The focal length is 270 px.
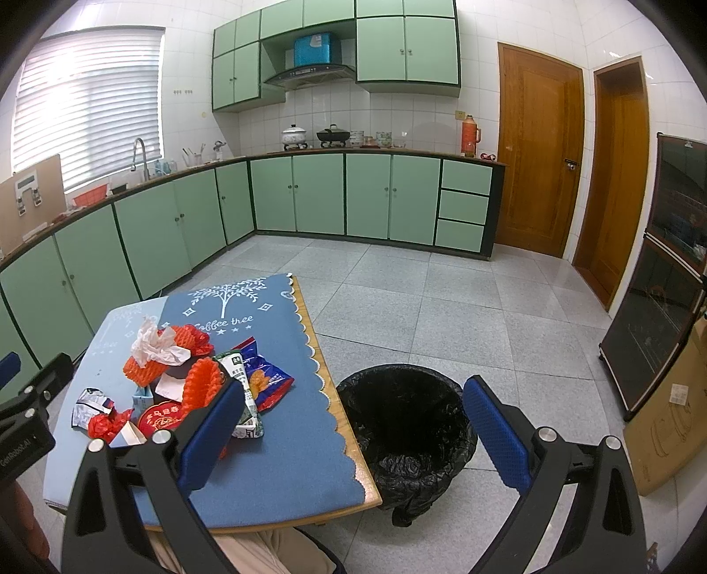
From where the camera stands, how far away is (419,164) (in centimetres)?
175.4

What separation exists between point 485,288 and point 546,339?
0.56 meters

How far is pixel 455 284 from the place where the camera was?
5.499ft

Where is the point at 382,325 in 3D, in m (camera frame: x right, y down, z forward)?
(0.139, 0.121, 1.329)

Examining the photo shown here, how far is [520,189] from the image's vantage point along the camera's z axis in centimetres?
203.1

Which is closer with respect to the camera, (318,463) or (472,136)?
(318,463)

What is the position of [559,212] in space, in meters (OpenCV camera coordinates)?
(1.996, -0.866, 1.981)

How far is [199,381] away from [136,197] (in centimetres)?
164.4

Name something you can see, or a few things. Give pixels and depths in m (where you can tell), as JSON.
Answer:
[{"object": "blue snack packet", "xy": [267, 374], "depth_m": 0.371}, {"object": "blue mat", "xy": [282, 468], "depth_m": 0.270}, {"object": "small silver wrapper", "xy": [90, 404]}, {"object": "grey tiled floor", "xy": [441, 299], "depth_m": 1.525}, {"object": "bin", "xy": [405, 438], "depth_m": 0.723}]

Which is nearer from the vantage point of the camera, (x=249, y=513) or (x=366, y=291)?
(x=249, y=513)

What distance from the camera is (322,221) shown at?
2257 mm

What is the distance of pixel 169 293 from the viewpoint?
1.60m

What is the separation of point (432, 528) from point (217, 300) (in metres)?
0.83

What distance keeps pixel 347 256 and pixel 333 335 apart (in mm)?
903

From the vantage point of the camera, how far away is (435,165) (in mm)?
1721

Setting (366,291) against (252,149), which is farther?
(252,149)

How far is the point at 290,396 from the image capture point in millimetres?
367

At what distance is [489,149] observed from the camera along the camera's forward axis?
6.362ft
